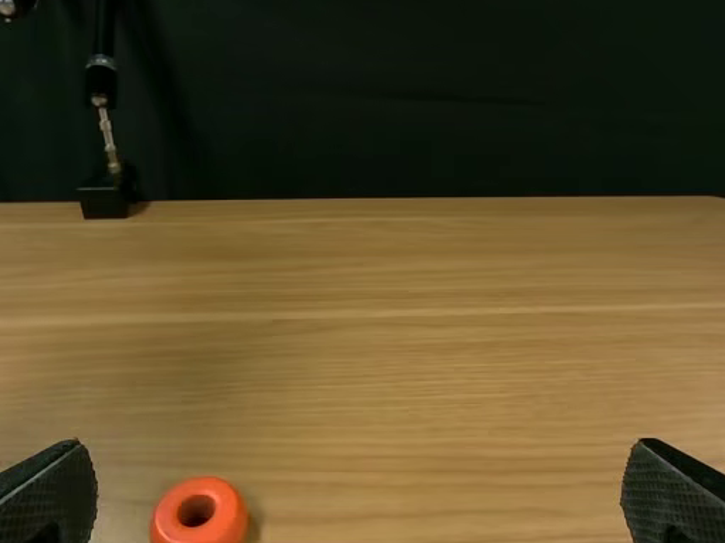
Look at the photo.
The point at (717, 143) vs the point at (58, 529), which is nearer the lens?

the point at (58, 529)

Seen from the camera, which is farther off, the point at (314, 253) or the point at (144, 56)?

the point at (144, 56)

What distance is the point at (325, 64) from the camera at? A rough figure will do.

0.64 m

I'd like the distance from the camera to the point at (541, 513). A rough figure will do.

0.27 m

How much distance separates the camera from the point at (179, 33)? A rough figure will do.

0.63 m

